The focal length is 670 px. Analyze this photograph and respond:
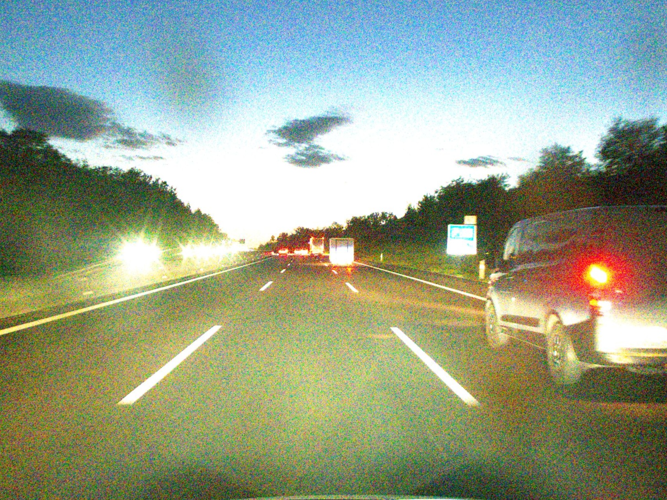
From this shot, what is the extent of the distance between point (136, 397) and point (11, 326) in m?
7.13

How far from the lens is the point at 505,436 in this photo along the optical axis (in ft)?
18.5

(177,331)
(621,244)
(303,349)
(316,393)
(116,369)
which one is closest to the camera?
(621,244)

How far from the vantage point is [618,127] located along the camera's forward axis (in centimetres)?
4729

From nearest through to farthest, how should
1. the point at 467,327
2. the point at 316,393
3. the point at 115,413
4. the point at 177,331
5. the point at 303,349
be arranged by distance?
the point at 115,413, the point at 316,393, the point at 303,349, the point at 177,331, the point at 467,327

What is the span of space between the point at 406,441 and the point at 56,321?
10529mm

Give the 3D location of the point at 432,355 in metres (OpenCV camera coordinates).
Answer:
(1.45, 1.47, 9.87)

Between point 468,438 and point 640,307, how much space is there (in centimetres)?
202

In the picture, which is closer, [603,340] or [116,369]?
[603,340]

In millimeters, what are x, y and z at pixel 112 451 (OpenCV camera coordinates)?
(-1672, 1455, 5086)

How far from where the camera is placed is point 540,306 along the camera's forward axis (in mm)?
8664

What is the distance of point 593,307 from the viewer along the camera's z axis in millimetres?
6946

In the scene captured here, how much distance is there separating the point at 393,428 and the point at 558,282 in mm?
3273

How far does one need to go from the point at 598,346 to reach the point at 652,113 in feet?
155

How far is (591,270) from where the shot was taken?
711 centimetres

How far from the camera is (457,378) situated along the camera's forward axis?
8.09m

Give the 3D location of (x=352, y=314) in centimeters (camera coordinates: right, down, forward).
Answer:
(44, 144, 1578)

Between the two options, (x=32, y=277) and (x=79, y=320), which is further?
(x=32, y=277)

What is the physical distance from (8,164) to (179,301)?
2378 inches

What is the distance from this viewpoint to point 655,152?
4414cm

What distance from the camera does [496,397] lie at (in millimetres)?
7121

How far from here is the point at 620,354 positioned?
6416 mm

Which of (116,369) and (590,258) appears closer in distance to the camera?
(590,258)
